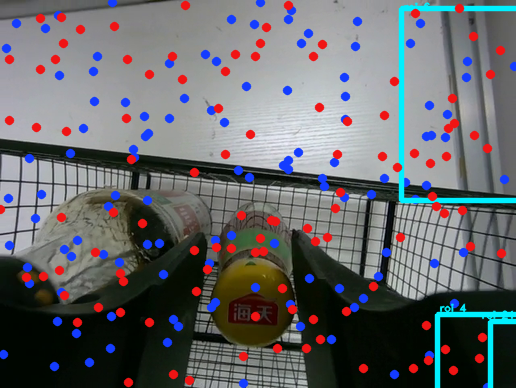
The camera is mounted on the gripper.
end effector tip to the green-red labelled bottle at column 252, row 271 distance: 1.1 inches
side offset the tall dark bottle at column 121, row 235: left by 2.0 inches
